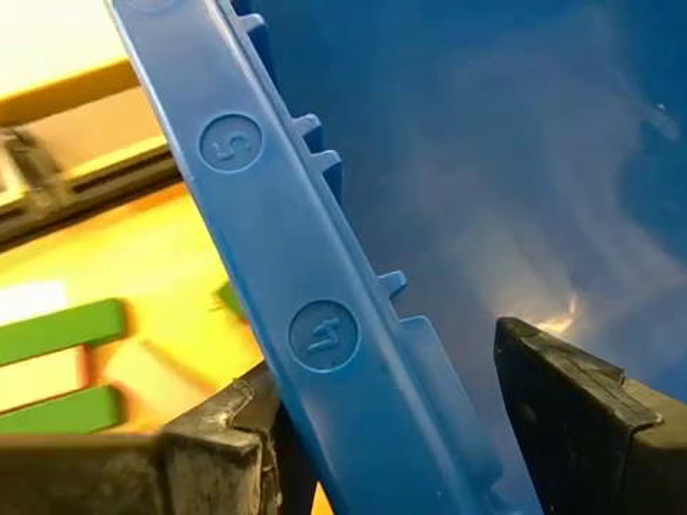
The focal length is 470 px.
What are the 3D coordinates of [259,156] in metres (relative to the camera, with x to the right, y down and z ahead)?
(-0.014, -0.017, 0.079)

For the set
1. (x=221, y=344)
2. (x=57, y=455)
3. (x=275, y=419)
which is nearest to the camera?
(x=57, y=455)

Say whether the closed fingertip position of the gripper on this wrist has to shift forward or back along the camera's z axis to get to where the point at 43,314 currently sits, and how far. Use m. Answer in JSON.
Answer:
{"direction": "forward", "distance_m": 0.194}

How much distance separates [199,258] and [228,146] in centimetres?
25.2

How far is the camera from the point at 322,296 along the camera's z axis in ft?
0.237

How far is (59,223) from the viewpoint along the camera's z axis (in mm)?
323

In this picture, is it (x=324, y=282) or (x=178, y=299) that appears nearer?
(x=324, y=282)

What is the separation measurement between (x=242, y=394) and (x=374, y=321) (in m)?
0.022

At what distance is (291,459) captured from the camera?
0.228 ft

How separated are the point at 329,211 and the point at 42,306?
0.975 feet

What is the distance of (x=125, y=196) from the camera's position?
1.087 ft

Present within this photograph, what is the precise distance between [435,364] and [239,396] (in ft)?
0.100

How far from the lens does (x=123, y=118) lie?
341 mm

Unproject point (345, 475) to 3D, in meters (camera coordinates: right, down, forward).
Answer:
(0.000, 0.031, 0.065)

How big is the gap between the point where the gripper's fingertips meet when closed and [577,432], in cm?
4.4

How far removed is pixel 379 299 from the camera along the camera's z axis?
72 millimetres

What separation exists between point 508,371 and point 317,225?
0.172 ft

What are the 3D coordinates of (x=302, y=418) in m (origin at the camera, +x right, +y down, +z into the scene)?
(-0.006, 0.023, 0.068)

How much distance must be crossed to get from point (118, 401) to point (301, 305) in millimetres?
255

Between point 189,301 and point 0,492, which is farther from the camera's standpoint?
point 189,301

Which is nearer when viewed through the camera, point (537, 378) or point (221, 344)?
point (537, 378)

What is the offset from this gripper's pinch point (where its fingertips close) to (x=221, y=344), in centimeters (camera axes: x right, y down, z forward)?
(-9.5, 3.4, 18.8)

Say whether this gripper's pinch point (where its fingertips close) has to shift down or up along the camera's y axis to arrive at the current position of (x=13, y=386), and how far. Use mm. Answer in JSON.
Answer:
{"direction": "down", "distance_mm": 56}

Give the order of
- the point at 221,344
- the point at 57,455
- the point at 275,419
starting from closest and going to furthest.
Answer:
the point at 57,455 → the point at 275,419 → the point at 221,344

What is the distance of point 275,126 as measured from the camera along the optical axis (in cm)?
8.1

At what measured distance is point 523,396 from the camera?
88mm

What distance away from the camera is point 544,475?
0.262 feet
